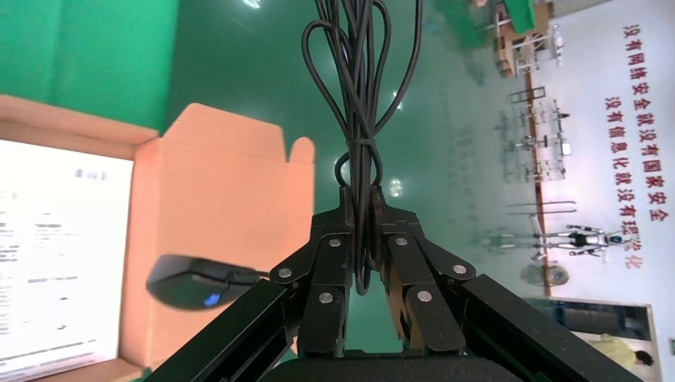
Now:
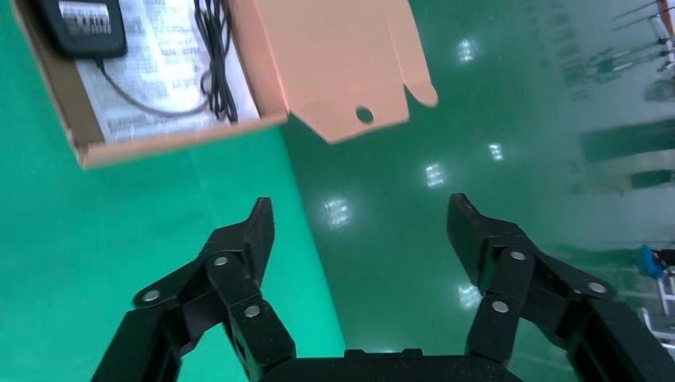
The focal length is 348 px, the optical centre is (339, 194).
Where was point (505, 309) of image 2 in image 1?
on the gripper
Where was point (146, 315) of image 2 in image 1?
on the gripper
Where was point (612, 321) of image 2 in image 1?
on the gripper
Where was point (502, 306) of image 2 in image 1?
on the gripper
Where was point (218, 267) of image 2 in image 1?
on the gripper
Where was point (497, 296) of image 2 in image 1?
on the gripper
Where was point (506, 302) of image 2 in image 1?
on the gripper
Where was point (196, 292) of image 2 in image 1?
on the gripper
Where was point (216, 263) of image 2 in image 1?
on the gripper
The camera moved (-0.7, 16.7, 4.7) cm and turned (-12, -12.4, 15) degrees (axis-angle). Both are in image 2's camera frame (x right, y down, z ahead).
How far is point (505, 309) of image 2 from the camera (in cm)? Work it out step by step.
Match in image 1: it moves with the camera, so can't triangulate
Depth ≈ 8.4 cm
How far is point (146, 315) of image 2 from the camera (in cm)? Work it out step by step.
Match in image 1: it moves with the camera, so can't triangulate
Depth ≈ 8.6 cm
